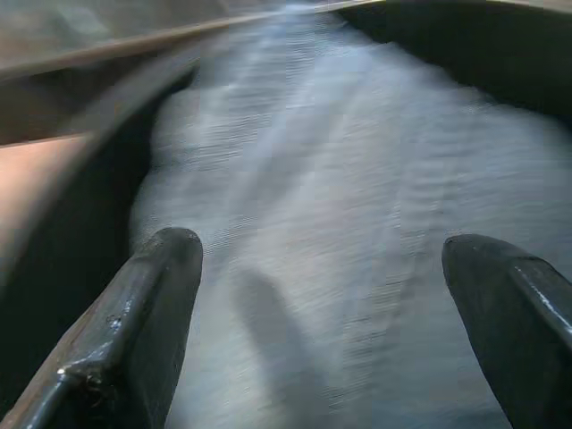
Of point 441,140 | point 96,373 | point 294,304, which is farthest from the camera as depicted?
point 441,140

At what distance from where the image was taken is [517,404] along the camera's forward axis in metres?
0.07

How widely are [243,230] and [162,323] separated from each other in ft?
0.29

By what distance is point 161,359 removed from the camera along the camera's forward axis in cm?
6.9

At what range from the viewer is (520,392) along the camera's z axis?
0.07 meters

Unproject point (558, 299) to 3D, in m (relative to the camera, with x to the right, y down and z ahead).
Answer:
(0.048, 0.016, 0.064)

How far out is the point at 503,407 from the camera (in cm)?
7.6

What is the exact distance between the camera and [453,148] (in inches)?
6.47

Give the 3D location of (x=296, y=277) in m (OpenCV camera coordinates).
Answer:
(0.004, 0.025, 0.141)

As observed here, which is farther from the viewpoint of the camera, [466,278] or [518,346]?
[466,278]

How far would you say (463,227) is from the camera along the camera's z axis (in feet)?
0.48

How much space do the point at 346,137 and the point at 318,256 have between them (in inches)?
2.41

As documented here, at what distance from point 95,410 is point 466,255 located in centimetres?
8.4

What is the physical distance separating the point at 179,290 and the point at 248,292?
64mm

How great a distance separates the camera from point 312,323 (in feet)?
0.43

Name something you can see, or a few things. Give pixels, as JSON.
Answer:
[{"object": "denim", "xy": [358, 206]}]

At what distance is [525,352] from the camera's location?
0.225ft

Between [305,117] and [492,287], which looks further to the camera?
[305,117]
